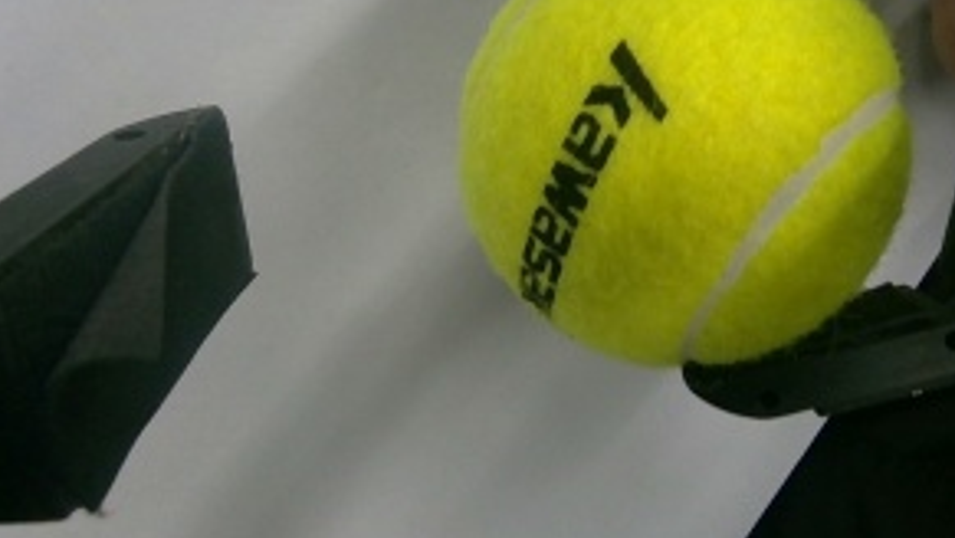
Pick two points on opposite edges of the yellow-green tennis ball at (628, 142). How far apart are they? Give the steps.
True span ≈ 6.1 cm
Opposite edges: (461, 142), (907, 142)
Span in the image = 907 - 461 = 446 px
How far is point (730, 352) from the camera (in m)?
0.101
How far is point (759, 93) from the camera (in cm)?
8.5
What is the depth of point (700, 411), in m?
0.185
